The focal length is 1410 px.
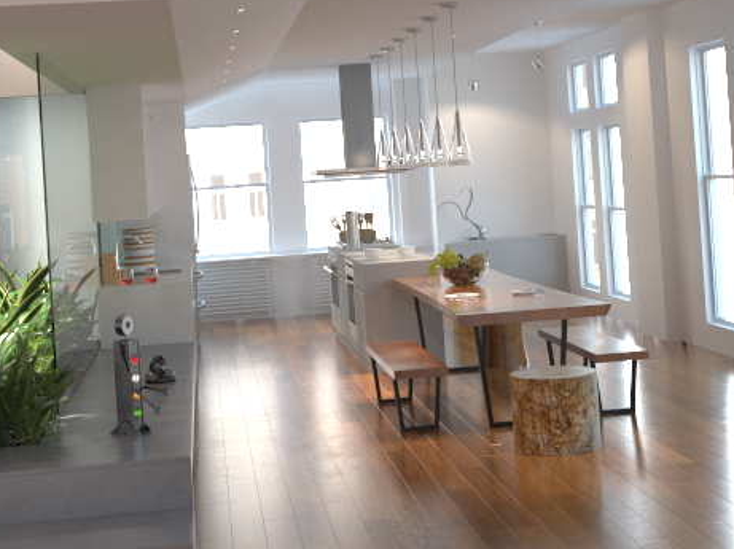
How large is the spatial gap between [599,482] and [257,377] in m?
4.66

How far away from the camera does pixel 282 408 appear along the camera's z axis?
9.51 meters

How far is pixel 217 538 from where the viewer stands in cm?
622

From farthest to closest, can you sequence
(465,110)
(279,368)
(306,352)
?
(465,110) → (306,352) → (279,368)

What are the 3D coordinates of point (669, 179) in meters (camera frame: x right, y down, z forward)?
(2.46, -0.78, 11.43)

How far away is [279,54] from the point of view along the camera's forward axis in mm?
11401

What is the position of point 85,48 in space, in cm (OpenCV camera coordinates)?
(-147, -118, 730)

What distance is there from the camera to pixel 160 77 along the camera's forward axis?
31.5ft

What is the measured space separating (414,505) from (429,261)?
14.5 ft

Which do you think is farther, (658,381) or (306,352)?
(306,352)

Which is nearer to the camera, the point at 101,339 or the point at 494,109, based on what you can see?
the point at 101,339

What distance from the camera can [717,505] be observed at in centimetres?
621

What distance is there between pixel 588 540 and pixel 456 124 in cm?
337

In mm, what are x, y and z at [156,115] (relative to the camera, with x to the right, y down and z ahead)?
(-1905, -1444, 12755)

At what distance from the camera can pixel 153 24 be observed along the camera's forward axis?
21.0ft

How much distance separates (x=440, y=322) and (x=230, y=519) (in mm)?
4539

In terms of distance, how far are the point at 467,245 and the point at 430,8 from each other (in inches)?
248

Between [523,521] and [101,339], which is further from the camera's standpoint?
[101,339]

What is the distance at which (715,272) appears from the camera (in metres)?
10.8

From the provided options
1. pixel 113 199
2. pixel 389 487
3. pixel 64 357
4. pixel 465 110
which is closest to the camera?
pixel 389 487

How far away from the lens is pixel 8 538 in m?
5.83

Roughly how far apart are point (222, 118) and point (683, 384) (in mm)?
7435

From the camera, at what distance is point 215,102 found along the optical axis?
15.1 m
